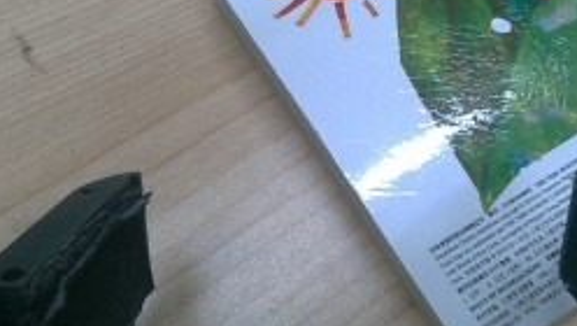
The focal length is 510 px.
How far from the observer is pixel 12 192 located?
12.4 centimetres

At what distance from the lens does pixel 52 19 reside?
0.147m

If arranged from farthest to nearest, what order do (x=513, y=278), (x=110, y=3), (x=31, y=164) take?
(x=110, y=3)
(x=31, y=164)
(x=513, y=278)

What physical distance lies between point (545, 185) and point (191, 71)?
9.5 cm

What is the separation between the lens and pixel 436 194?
0.114m

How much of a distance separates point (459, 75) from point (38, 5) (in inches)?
4.76

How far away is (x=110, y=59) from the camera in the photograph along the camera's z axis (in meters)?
0.142

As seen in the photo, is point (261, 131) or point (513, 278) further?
point (261, 131)

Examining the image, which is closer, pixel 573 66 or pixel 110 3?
pixel 573 66

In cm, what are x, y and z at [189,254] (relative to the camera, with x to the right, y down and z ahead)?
(-2.3, 2.2, 11.9)

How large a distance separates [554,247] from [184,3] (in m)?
0.119

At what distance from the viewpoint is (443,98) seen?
0.408 ft

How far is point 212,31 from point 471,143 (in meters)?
0.078

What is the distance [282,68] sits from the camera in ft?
0.420

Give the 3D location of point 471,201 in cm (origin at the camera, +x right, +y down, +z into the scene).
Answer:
(4.2, 0.9, 11.4)

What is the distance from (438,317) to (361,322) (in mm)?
17

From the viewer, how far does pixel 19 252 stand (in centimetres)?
6.6

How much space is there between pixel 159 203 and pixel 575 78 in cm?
10.9

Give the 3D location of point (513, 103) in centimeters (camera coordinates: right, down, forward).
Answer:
(5.6, -1.5, 12.4)

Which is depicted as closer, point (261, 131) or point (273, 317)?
point (273, 317)

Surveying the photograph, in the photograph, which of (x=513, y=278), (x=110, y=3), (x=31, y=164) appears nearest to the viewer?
(x=513, y=278)

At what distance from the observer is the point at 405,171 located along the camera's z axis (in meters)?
0.117

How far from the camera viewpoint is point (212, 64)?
141 millimetres
